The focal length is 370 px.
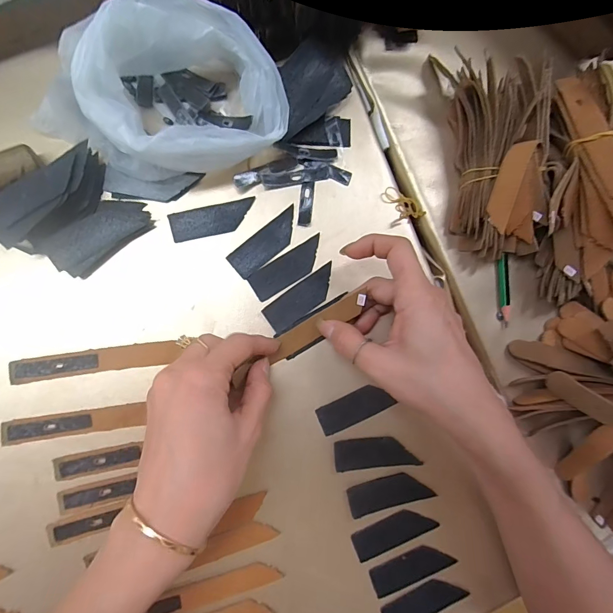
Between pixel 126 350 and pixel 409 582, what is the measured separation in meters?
0.276

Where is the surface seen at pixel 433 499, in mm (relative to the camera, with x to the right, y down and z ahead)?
(98, 149, 284)

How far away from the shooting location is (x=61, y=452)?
0.841 feet

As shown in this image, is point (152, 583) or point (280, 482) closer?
point (152, 583)

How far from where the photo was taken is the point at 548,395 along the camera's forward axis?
27.9 cm

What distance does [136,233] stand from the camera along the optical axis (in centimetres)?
26.8

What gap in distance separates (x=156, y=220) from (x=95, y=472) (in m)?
0.186

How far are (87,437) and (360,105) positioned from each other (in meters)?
0.329

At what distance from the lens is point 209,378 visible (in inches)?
7.97

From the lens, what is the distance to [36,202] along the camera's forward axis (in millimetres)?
246

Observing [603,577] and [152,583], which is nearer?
[152,583]

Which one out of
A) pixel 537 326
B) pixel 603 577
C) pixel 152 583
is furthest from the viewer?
pixel 537 326

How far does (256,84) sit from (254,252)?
0.384 ft

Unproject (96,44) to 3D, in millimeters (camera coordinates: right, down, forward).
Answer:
(-120, -150, 210)

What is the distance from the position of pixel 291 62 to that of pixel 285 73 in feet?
0.037

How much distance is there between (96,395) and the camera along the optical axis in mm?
262

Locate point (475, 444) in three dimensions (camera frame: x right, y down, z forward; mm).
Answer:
(98, 80, 212)

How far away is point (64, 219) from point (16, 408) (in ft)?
0.442

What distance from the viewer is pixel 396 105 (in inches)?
11.83

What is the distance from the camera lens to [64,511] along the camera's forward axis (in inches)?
9.93

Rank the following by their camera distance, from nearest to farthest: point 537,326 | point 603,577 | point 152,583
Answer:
point 152,583
point 603,577
point 537,326

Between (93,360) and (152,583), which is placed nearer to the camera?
(152,583)

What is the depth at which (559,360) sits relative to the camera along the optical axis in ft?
0.945
